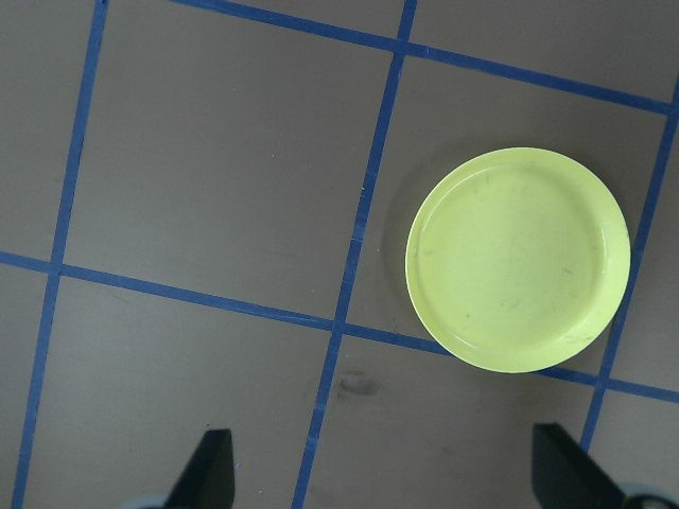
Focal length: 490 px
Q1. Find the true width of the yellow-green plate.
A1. 7.3 in

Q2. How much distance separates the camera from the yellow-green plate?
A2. 16.2 in

